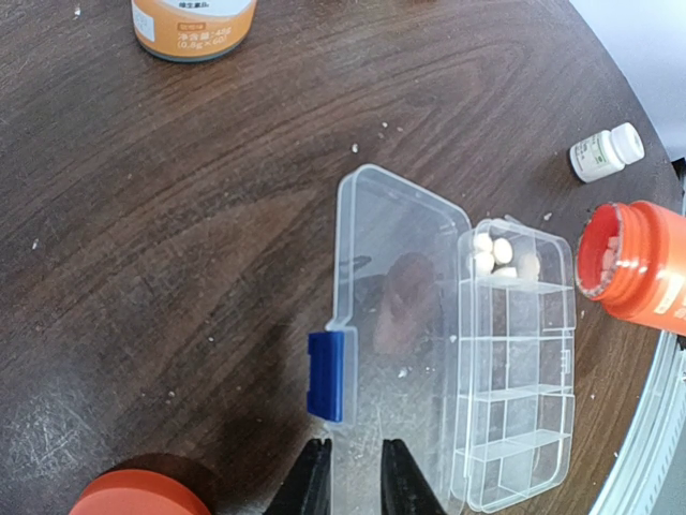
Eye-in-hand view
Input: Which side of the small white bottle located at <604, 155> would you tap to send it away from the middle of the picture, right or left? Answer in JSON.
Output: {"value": "left"}
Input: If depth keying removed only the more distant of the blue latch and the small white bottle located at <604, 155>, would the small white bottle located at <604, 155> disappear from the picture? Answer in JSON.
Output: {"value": "yes"}
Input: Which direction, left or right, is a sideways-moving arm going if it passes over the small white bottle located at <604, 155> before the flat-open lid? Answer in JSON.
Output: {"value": "left"}
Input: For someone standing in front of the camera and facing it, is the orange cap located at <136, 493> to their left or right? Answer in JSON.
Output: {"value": "right"}
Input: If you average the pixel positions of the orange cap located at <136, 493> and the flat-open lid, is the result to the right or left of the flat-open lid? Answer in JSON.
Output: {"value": "left"}
